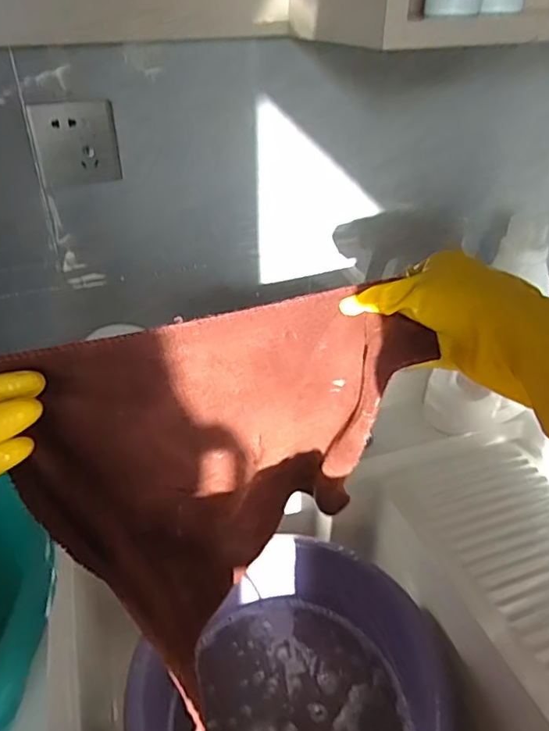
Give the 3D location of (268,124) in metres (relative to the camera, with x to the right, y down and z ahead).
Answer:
(-0.008, -0.288, 0.618)

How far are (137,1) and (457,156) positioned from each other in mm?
461

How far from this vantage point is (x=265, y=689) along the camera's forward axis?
0.69 meters

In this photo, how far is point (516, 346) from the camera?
0.31m

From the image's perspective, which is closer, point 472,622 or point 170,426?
point 170,426

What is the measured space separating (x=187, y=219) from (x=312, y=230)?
0.556 feet

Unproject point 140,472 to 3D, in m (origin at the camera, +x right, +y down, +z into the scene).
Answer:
(-0.104, 0.081, 0.423)

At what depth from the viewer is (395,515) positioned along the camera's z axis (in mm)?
739

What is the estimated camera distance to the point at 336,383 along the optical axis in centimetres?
48.4

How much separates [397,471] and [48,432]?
0.50 meters

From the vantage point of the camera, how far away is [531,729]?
21.42 inches

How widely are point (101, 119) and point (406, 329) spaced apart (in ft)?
1.33

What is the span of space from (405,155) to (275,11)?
0.861ft

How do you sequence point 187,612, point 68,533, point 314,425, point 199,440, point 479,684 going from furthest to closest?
point 479,684
point 314,425
point 187,612
point 199,440
point 68,533

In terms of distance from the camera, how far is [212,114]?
1.962ft

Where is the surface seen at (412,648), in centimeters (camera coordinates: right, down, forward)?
(16.3, 33.3, 68.0)

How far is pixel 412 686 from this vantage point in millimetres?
685

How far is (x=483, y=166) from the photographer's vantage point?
78.6 centimetres

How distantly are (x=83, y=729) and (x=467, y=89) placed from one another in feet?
2.79

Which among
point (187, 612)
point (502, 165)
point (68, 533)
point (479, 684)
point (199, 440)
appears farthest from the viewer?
point (502, 165)

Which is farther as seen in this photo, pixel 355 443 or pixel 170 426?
pixel 355 443

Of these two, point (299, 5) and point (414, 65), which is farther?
point (414, 65)

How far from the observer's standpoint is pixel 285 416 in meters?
0.49
